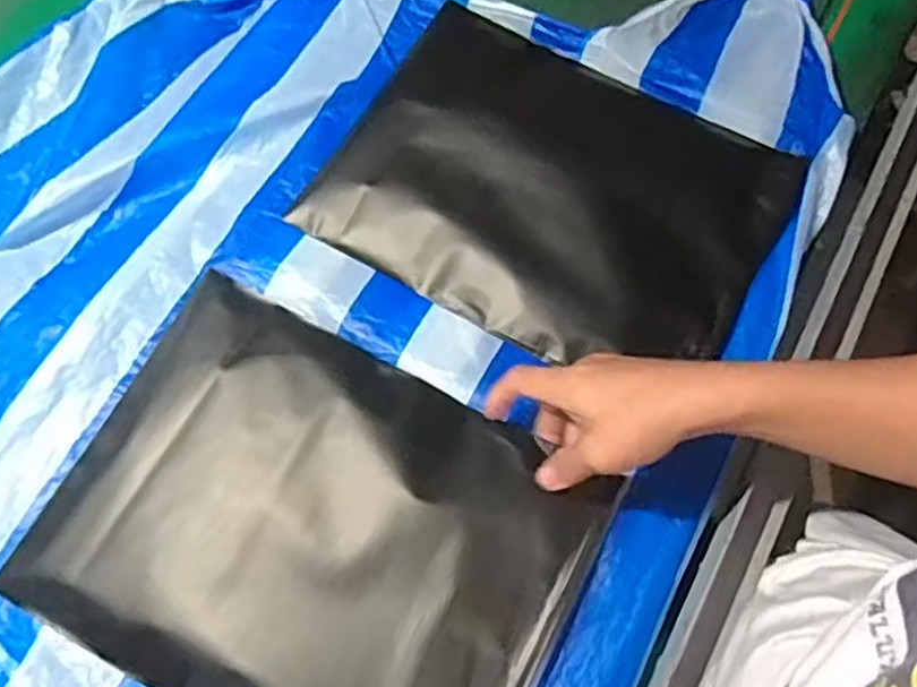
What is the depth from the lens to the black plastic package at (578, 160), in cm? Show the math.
Edges: (360, 116), (745, 290)
Real size parallel to the image plane ≈ 33.9 cm
Apparent size = √((745 − 360)² + (290 − 116)²) = 422 px
Focal length ≈ 830 px
Distance = focal length × real size / apparent size = 830 × 33.9 / 422 = 66.7 cm
